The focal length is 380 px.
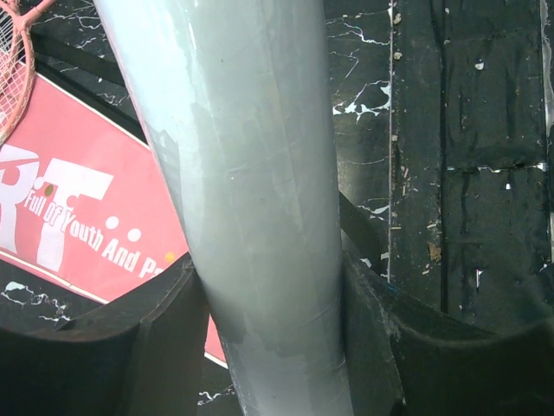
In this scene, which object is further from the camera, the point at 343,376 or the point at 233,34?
the point at 343,376

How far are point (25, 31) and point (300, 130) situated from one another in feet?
1.497

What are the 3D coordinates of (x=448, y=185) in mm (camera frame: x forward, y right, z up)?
(262, 121, 16)

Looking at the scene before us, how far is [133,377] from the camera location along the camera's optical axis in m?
0.070

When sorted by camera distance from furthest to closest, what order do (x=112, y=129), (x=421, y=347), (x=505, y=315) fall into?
(x=112, y=129), (x=505, y=315), (x=421, y=347)

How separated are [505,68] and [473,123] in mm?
44

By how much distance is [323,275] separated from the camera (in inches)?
4.34

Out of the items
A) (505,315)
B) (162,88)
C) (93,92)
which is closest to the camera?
(162,88)

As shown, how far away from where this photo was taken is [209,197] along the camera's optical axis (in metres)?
0.094

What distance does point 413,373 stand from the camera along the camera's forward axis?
65mm

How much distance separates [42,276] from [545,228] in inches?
16.10

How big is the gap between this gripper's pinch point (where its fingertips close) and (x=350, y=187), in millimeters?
147

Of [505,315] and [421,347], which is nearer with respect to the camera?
[421,347]

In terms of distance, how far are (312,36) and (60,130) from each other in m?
0.370

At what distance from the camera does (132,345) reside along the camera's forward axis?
0.070 metres

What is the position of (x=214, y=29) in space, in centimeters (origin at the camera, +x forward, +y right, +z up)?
(7.7, -1.3, 3.6)

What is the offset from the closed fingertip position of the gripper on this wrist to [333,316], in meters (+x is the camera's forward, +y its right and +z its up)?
(-0.030, 0.019, -0.016)

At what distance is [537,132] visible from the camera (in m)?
0.246

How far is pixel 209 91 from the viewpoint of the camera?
0.270 feet

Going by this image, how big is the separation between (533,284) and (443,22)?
0.199m

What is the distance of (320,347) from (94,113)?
0.343 meters

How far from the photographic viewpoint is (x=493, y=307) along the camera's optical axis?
9.41 inches

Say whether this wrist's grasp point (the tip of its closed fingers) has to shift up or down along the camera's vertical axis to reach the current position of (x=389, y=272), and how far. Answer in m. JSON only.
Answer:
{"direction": "down", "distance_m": 0.026}

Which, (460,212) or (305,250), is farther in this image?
(460,212)

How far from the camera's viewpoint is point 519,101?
0.832 ft

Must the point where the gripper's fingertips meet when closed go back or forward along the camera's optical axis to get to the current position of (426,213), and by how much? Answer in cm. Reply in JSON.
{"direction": "forward", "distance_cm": 11.5}

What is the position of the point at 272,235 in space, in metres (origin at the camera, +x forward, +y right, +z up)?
(0.098, -0.001, -0.007)
